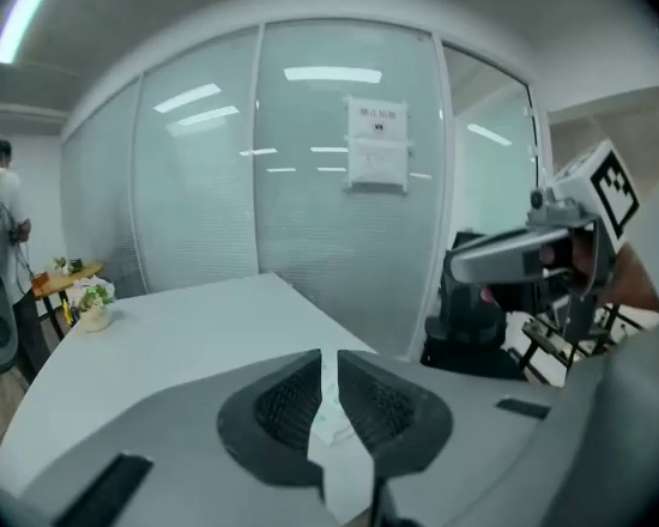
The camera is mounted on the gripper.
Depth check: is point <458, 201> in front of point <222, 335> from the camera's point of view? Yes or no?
No
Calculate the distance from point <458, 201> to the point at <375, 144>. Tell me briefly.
Estimated: 25.6 inches.
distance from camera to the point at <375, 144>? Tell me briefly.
Estimated at 33.0 inches.
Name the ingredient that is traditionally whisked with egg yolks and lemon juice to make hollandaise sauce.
Melted butter
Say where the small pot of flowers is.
It is on the white table, near its left edge.
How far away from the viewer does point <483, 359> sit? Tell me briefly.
About 28.1 inches.
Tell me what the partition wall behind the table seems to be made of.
It seems to be made of frosted glass panels in pale frames.
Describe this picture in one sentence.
A fisheye view over a gripper's dark jaws shows a white table in an office with frosted glass walls, a person standing at the left, and a hand holding a grey device with a black-and-white marker cube at the right.
